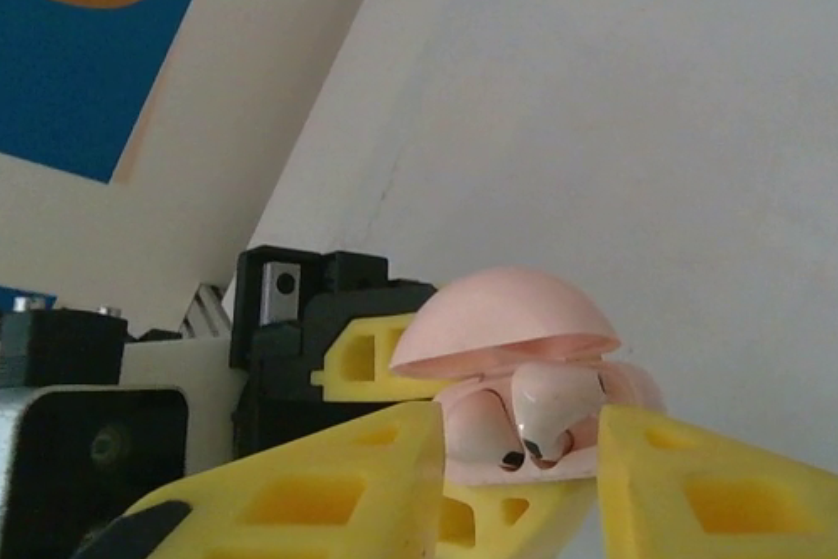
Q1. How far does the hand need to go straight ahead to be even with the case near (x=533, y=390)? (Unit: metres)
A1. 0.017 metres.

